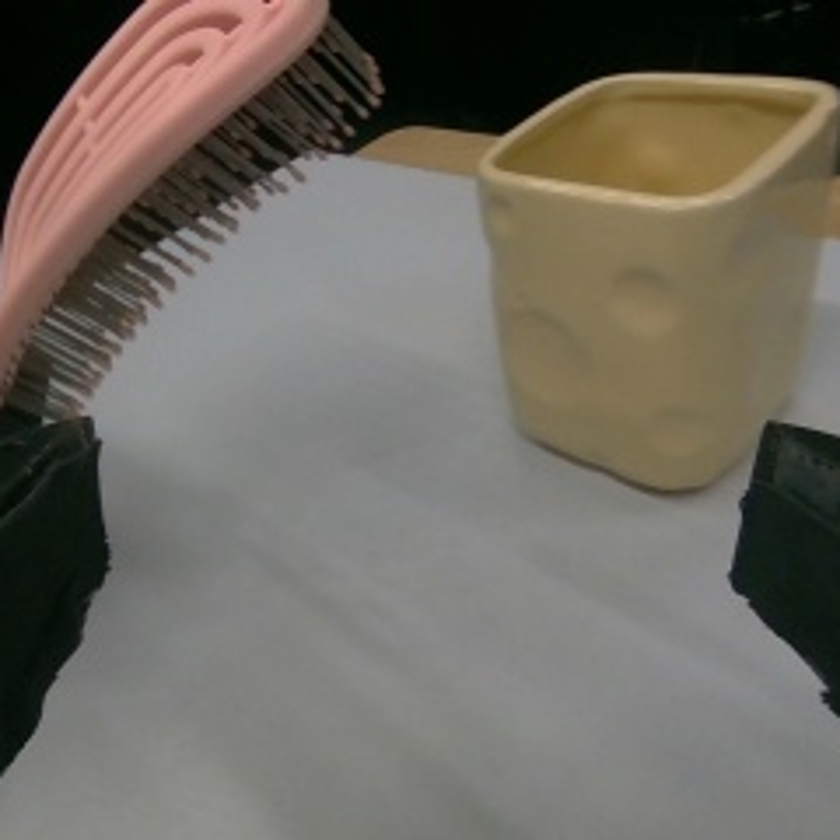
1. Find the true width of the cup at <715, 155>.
Somewhere near 9.9 centimetres.
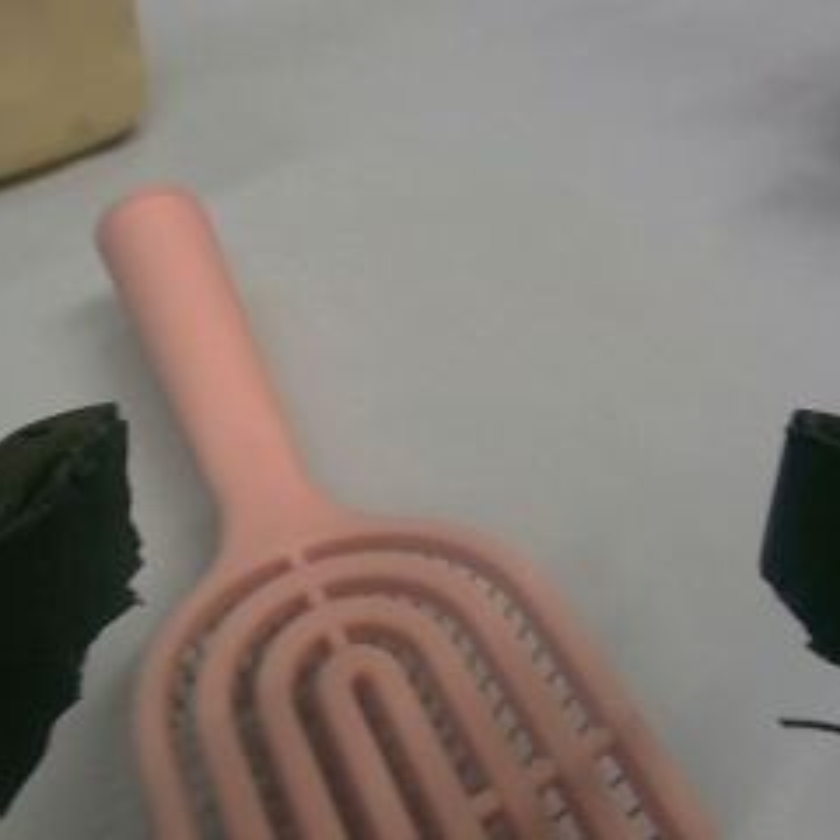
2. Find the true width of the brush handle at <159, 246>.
Somewhere near 2.3 centimetres.
